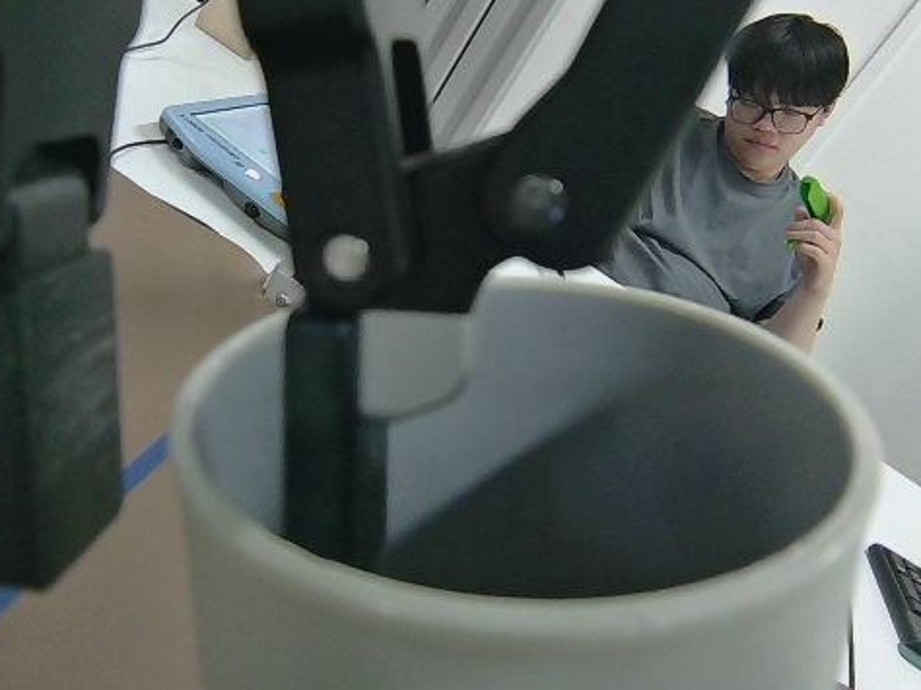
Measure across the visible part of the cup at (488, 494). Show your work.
Real size ≈ 7.5 cm
Endpoints: (181, 494), (875, 494)
Size in the image = 875 − 181 = 694 px
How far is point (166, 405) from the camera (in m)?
0.46
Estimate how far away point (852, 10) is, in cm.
216.4
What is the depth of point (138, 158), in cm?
86.1
